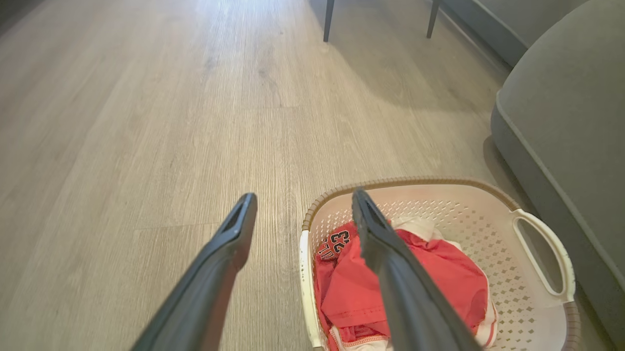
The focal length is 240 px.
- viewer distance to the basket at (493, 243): 33 centimeters
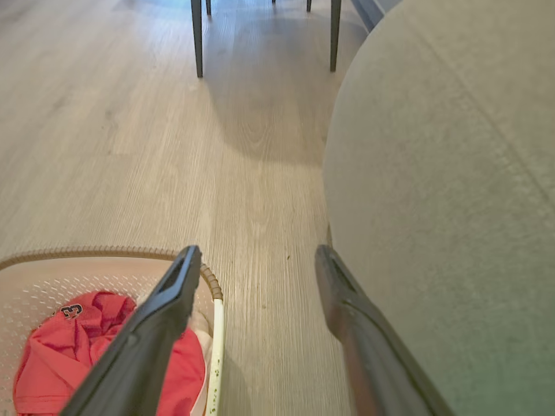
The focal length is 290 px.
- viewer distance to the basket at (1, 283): 30 centimeters
